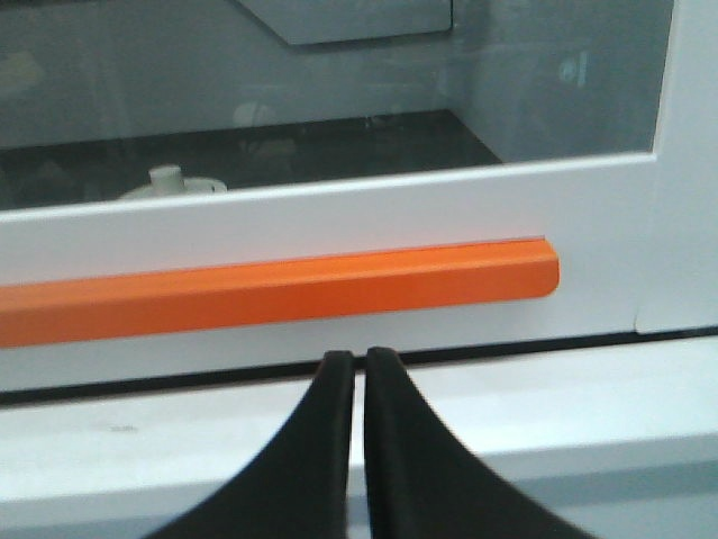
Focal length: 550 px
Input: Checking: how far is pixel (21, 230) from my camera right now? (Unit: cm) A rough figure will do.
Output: 27
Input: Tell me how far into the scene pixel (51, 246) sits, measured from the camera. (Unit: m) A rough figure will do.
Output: 0.27
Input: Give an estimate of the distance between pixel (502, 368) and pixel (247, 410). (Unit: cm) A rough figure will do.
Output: 14
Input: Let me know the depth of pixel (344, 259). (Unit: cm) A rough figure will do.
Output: 28
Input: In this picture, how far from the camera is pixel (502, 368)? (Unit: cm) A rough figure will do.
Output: 31
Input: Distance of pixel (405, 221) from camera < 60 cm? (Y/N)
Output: Y.
